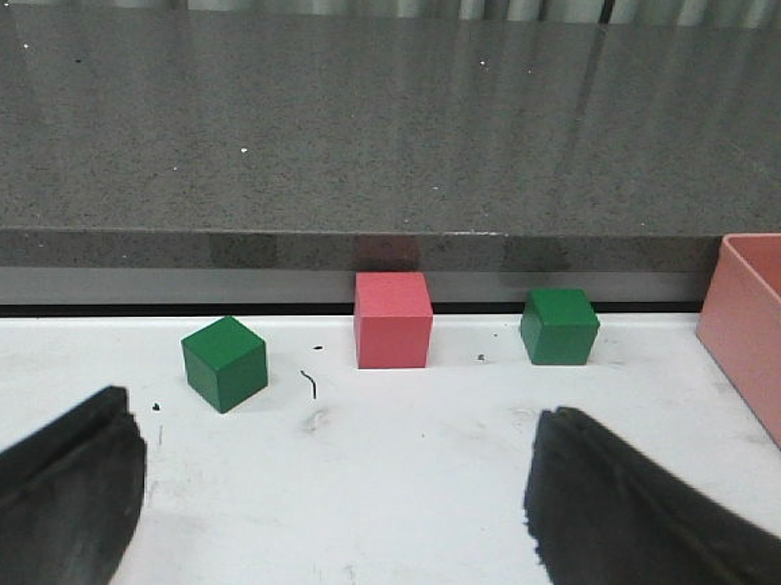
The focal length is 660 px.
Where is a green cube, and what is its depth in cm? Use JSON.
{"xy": [224, 355], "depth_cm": 51.0}
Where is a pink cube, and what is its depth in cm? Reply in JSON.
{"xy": [393, 301], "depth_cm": 55.2}
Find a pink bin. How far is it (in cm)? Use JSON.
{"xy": [741, 316], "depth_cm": 54.9}
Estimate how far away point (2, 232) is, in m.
0.555
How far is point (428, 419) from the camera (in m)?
0.530
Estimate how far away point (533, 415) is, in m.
0.538
